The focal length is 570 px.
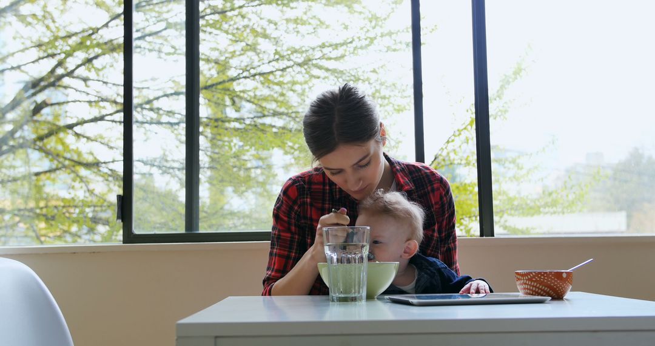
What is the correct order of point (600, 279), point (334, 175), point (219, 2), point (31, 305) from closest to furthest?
point (31, 305), point (334, 175), point (600, 279), point (219, 2)

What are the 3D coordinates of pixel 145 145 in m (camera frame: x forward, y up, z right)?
(2.72, 0.13, -0.86)

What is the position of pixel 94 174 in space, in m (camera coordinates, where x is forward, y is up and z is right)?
(2.79, -0.01, -1.13)

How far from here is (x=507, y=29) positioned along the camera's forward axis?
2676 mm

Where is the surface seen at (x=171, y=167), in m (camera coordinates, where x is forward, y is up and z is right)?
(2.71, 0.02, -0.73)

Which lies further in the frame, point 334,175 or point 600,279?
point 600,279

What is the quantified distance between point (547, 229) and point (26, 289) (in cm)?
213

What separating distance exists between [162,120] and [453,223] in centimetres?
156

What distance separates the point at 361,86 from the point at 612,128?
1.15 meters

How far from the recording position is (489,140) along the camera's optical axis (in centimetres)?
262

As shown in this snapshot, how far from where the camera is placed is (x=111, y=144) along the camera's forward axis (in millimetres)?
2779

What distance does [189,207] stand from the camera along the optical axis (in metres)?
2.69

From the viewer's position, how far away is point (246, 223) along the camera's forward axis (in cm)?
266

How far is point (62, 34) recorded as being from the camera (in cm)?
289

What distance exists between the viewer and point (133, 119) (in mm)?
2695

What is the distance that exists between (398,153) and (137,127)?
1233 millimetres

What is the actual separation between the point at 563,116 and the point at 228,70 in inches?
62.1

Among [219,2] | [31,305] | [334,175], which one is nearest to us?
[31,305]

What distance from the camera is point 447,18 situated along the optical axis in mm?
2717

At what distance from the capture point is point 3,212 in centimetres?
276

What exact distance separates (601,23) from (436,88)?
81cm

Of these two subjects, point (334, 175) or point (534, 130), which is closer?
point (334, 175)
